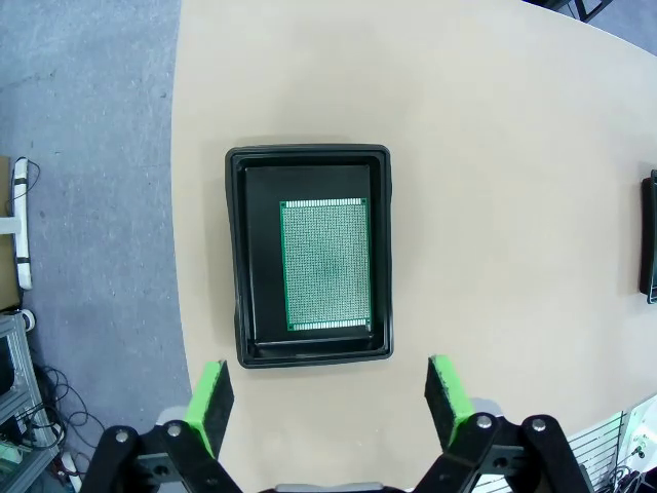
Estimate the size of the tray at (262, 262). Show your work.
Physical size ≈ 19.0 cm
Opposite edges: (307, 145), (316, 363)
Size in the image = √((316 - 307)² + (363 - 145)²) = 218 px
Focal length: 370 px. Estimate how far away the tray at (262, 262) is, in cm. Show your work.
Depth = focal length · physical size / size in the image = 370 · 19.0 / 218 = 32.2 cm
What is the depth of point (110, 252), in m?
1.121
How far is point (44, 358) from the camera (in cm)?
111.4
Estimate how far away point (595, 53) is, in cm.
36.5
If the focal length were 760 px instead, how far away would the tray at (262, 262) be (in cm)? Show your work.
Depth = focal length · physical size / size in the image = 760 · 19.0 / 218 = 66.2 cm
